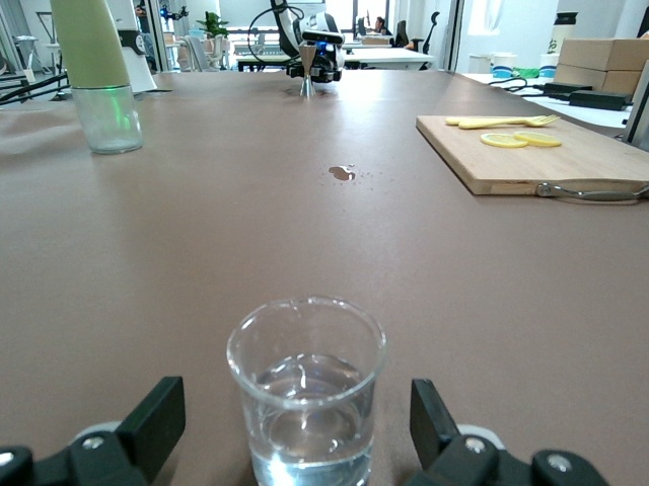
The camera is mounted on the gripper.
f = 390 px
(1) Does the TCP fall short of the wooden cutting board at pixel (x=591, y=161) after 10 centimeters along its heading?
Solution: yes
(2) Estimate the sideways and vertical offset of the wooden cutting board from the gripper's line of sight. I need it in cm.
Solution: 30.6 centimeters to the right and 12.0 centimeters up
